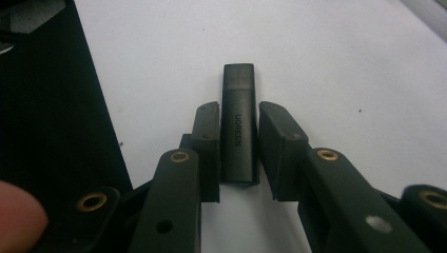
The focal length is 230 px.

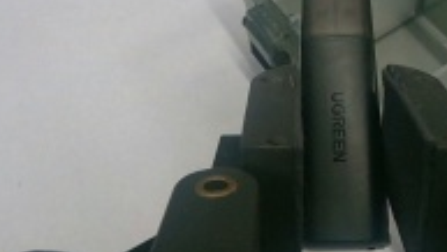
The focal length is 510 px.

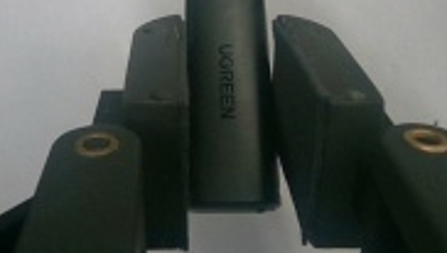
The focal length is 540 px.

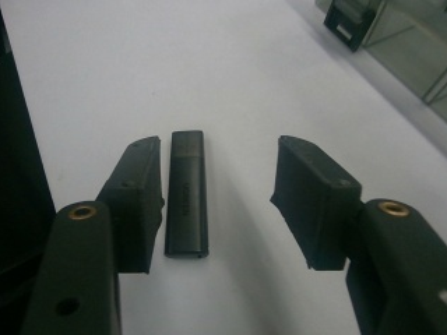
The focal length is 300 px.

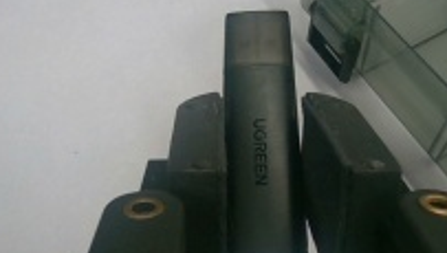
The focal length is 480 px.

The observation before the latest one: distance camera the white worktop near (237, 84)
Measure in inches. 6.8 inches
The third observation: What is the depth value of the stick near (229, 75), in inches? 4.1 inches
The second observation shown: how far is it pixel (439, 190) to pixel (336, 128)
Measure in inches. 1.2 inches
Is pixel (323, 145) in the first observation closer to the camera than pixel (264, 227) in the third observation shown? Yes
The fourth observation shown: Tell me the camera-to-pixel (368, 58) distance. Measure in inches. 7.1 inches
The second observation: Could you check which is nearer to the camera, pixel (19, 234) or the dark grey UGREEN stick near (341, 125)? The dark grey UGREEN stick near (341, 125)
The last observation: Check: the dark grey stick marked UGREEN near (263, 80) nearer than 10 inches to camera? Yes
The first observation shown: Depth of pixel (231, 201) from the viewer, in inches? 4.0 inches
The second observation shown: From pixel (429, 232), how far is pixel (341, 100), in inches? 1.4 inches
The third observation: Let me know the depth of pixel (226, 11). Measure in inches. 4.4 inches
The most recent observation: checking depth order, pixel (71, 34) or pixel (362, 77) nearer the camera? Pixel (362, 77)
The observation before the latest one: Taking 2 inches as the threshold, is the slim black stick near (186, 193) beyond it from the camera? Yes
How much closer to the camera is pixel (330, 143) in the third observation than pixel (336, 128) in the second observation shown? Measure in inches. 0.9 inches
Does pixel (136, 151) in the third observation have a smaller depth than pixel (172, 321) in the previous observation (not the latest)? Yes
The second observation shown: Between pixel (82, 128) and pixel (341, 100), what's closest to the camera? Pixel (341, 100)
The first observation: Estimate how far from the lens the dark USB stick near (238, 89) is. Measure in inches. 4.0 inches
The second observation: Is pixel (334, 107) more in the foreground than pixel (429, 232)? No
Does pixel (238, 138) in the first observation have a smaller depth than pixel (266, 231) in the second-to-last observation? Yes
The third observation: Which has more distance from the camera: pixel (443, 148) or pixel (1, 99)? Pixel (1, 99)
